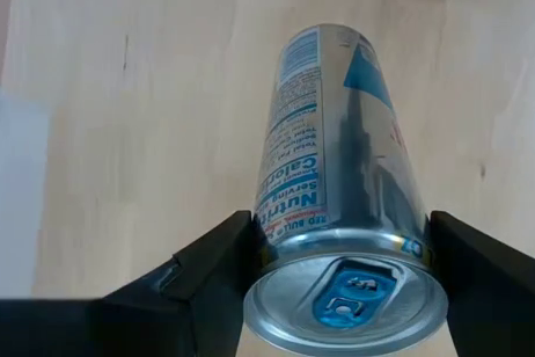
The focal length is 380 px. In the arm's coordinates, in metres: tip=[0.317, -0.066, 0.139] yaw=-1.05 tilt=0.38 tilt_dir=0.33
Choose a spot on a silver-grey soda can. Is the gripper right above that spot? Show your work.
Silver-grey soda can: pixel (346, 300)
Where the gripper would land: (326, 229)
Gap right in the picture ≈ 0.002 m
Gap up in the picture ≈ -0.015 m
Picture right, in the arm's axes = (cos(yaw), sin(yaw)) = (cos(-1.05), sin(-1.05)) = (0.498, -0.867)
Picture up, in the arm's axes = (-sin(yaw), cos(yaw)) = (0.867, 0.498)
Move = gap right × picture right + gap up × picture up = 0.002 × (0.498, -0.867) + (-0.015) × (0.867, 0.498) = (-0.012, -0.009) m
New position = tip + move = (0.317, -0.066) + (-0.012, -0.009) = (0.305, -0.075) m
Length of the move = √((-0.012)² + (-0.009)²) = 0.015 m
Lined up (within 0.02 m)? 0.015 < 0.02, so yes
